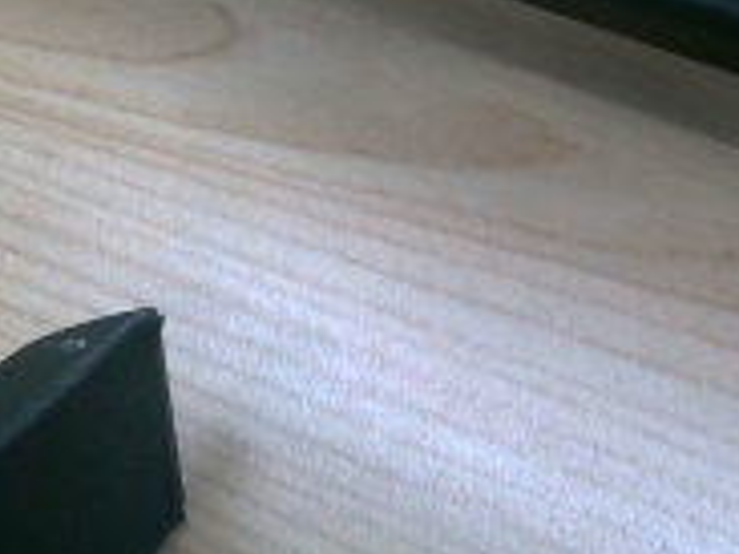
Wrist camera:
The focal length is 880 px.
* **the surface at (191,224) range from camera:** 0.12 metres
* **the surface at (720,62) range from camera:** 0.11 metres
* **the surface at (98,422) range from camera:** 0.08 metres
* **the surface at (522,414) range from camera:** 0.10 metres
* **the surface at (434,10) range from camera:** 0.13 metres
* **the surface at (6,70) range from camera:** 0.13 metres
